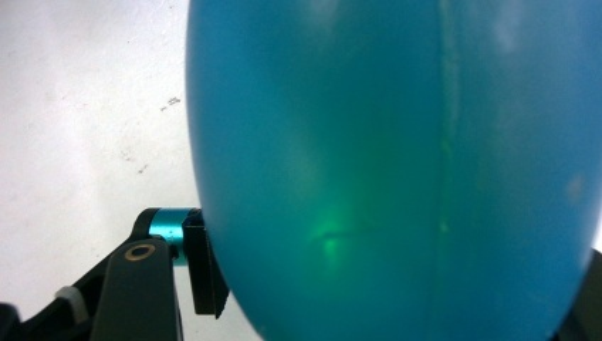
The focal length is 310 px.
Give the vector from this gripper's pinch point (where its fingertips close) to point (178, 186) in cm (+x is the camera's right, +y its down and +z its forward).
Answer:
(-9.1, 0.5, 9.4)

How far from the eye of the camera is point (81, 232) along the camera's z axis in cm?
19.6

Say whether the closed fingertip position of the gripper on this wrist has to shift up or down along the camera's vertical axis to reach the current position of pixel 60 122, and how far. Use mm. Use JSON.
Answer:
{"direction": "up", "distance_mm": 43}

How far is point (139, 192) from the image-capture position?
0.206 metres

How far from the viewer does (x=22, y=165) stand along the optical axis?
0.220 m

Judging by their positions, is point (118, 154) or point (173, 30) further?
point (173, 30)

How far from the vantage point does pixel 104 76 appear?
0.253 m

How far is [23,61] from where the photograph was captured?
265 millimetres

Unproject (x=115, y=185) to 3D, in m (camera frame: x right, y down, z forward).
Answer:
(-0.126, 0.011, 0.209)

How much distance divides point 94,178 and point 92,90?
0.082 metres

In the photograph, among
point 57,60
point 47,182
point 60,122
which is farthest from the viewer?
point 57,60

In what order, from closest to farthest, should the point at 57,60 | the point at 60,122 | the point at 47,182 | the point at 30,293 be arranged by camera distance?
the point at 30,293
the point at 47,182
the point at 60,122
the point at 57,60

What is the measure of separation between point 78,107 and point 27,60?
0.267ft

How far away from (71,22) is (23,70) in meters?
0.062

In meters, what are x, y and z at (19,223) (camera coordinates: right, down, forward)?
(-0.184, 0.035, 0.200)

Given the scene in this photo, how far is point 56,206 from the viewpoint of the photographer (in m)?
0.204

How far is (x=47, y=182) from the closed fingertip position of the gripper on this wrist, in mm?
210

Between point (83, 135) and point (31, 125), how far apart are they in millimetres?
45

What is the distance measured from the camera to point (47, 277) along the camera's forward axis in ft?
0.606

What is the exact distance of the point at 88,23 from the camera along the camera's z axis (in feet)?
0.925

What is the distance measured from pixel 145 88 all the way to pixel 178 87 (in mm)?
27

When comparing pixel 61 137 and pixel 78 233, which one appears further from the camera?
pixel 61 137

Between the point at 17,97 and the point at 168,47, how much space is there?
12.5cm

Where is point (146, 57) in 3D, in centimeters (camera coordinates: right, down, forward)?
(-13.0, -9.5, 26.0)

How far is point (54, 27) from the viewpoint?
0.282 m
